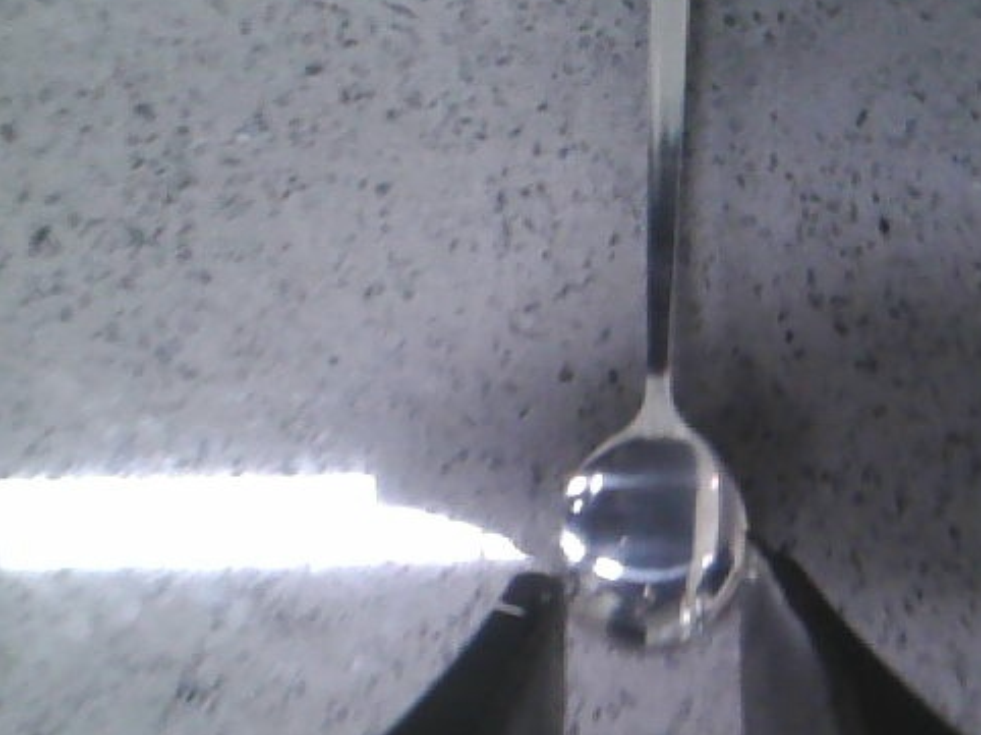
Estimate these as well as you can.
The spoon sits 72 mm from the gripper's fingertips.
